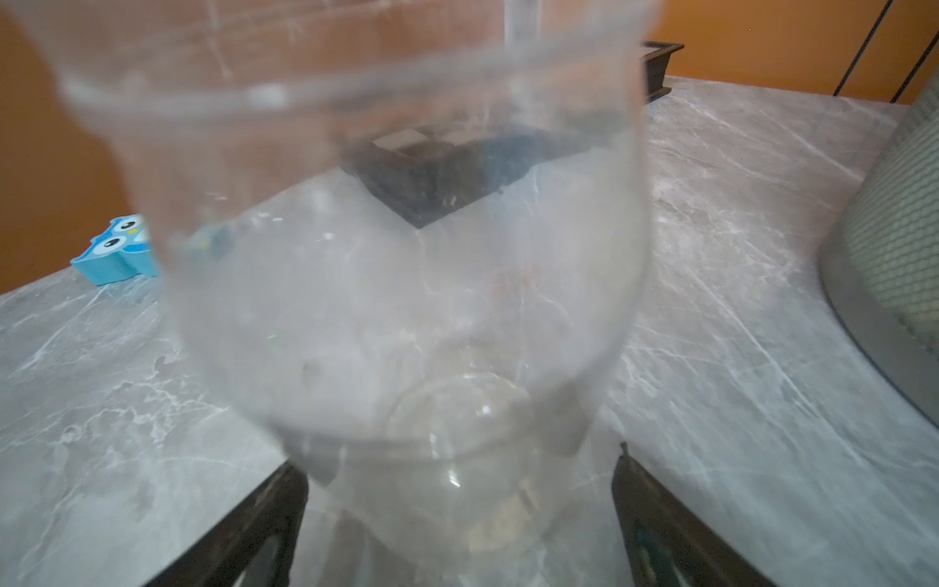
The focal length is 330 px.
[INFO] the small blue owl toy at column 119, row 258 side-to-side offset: 210 millimetres left
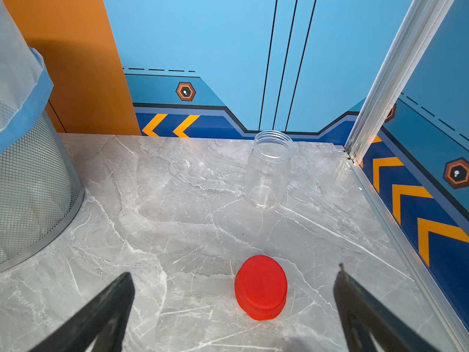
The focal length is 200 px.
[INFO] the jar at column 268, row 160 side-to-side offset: 51 millimetres right
